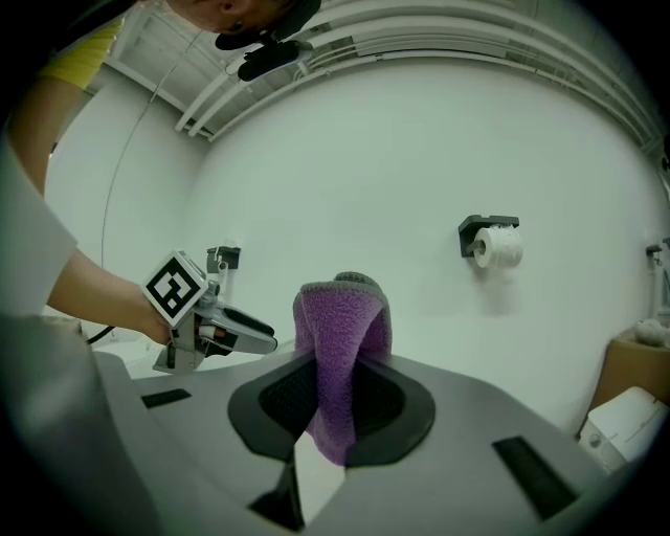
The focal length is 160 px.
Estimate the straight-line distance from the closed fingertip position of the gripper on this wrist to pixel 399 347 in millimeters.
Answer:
426

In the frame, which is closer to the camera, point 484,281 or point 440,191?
point 484,281

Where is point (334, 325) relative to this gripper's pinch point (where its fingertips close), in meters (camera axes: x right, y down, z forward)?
(0.006, -0.023, -0.022)

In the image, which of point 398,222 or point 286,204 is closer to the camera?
point 398,222

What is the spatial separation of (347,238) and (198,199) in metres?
1.505

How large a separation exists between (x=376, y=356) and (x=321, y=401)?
44mm

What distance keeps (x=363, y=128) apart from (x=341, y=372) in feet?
2.904

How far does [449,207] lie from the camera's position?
0.432 meters

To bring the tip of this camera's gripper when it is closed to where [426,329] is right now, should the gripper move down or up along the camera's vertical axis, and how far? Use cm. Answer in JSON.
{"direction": "down", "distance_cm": 12.3}

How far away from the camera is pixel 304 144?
2.283 ft

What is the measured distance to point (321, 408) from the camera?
0.081 metres

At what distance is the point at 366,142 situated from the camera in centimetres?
56.9

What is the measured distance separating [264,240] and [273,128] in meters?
0.873

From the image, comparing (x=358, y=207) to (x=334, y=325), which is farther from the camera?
(x=358, y=207)

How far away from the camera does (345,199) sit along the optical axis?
1.854 feet

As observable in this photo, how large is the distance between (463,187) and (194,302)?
2.386 ft

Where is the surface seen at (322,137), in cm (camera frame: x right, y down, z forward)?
(-6.7, -66.4, 65.9)

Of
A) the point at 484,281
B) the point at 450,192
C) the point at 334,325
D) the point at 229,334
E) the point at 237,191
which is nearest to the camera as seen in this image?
the point at 334,325

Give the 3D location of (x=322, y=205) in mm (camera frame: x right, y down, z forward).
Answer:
(-52, -253, 597)

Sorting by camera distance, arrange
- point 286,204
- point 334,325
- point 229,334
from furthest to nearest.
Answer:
point 286,204
point 229,334
point 334,325

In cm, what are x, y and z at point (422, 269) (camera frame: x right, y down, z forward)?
(26.0, -0.1, 44.4)

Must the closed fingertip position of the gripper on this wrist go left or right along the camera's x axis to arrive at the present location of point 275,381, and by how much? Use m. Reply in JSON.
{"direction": "left", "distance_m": 0.019}

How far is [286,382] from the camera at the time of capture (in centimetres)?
6.3

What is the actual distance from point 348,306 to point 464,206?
1.877 ft

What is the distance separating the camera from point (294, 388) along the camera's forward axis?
2.63 inches

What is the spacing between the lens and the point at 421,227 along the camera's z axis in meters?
0.459

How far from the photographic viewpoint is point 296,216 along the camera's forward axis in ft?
2.087
